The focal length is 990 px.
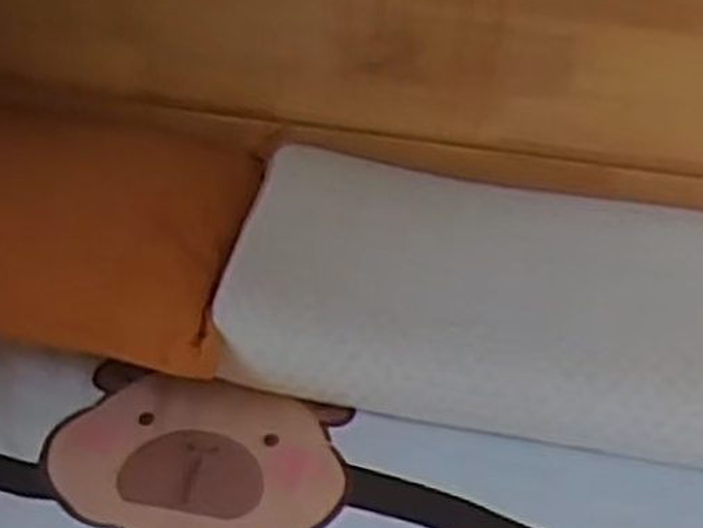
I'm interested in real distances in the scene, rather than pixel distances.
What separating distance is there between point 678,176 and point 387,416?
1.219 ft

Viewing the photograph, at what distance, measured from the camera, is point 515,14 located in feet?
2.83

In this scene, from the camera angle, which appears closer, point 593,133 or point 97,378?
point 97,378

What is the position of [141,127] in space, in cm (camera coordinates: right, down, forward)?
(-19.9, -12.9, 94.6)

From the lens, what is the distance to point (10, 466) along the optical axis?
71.3 cm

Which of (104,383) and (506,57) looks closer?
(104,383)

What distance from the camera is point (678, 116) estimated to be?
2.955ft

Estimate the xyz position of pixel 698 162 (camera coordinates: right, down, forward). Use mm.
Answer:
(322, -94, 922)

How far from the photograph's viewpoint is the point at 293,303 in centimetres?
77.0

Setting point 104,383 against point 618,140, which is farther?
point 618,140

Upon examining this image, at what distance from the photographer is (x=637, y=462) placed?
0.78m

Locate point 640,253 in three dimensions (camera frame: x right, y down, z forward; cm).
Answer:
(24.9, -0.9, 85.6)

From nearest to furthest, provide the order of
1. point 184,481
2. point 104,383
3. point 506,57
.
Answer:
point 184,481
point 104,383
point 506,57

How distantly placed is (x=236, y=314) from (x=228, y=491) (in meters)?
0.13

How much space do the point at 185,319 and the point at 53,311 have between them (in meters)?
0.10

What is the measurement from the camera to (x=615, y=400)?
751 millimetres

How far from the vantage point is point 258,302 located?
0.77 meters

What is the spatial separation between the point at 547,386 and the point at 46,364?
39.7 cm

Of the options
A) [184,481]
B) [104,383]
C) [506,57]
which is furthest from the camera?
[506,57]

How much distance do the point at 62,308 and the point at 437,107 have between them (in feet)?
1.26

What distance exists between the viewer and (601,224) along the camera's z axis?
2.905ft

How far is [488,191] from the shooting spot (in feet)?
2.98

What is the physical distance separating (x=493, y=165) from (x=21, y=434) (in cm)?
48.9
